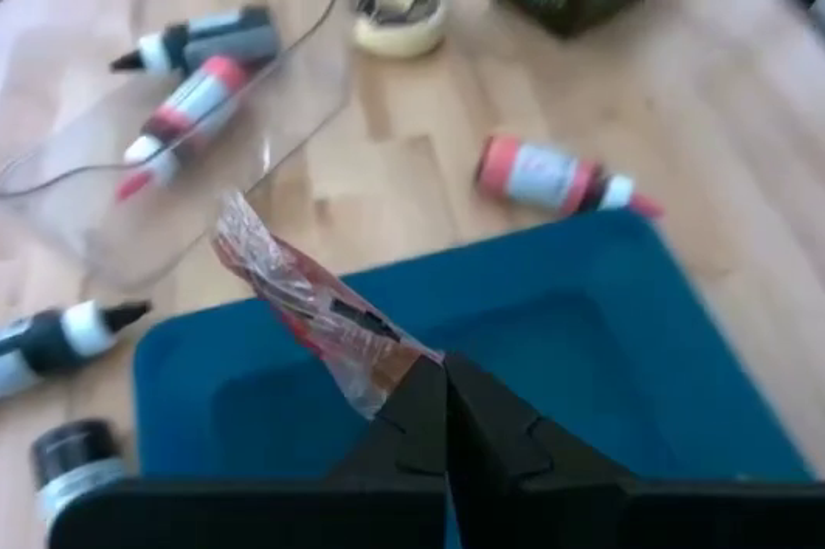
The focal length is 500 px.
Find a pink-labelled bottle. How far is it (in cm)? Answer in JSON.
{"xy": [534, 176], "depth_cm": 31.3}
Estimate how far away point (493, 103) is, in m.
0.384
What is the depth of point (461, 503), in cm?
8.4
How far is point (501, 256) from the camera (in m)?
0.260
